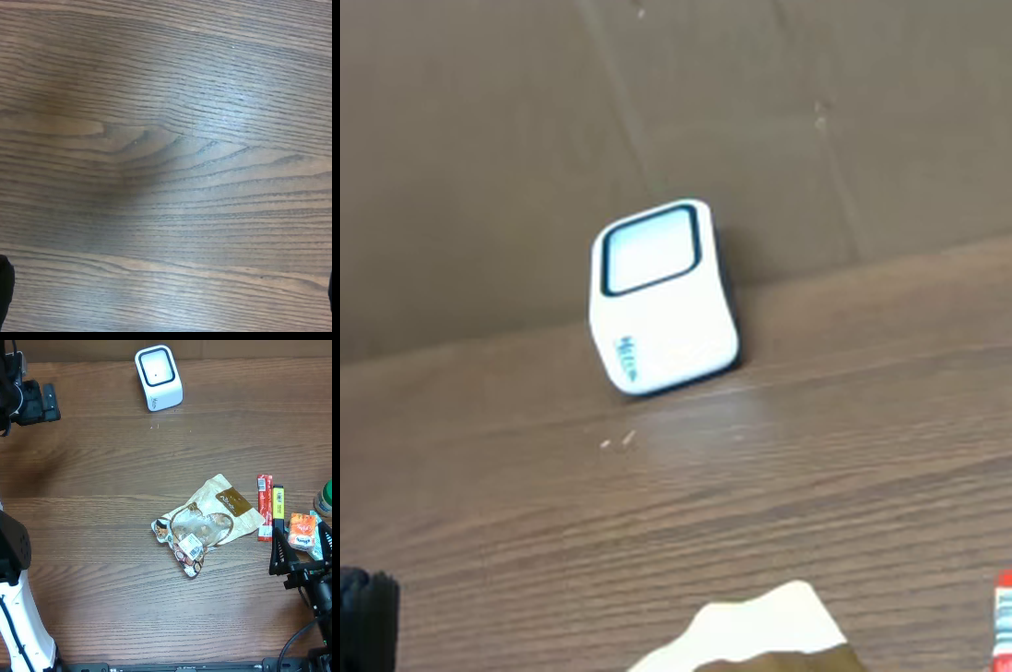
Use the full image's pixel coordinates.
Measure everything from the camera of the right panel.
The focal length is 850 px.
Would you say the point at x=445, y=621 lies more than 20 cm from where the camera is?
Yep.
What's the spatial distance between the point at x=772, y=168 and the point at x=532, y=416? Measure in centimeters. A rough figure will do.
25 cm.
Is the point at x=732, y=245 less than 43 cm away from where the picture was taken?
Nope.
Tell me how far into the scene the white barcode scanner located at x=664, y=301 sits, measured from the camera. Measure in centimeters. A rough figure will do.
55 cm.
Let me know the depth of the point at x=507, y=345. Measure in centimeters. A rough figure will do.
77 cm.
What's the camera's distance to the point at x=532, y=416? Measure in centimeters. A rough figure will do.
62 cm.
